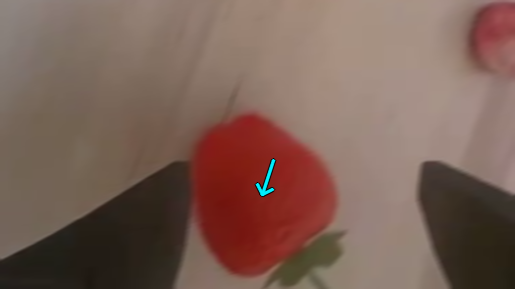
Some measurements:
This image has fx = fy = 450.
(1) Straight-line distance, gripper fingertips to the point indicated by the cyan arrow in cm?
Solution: 1.3 centimetres.
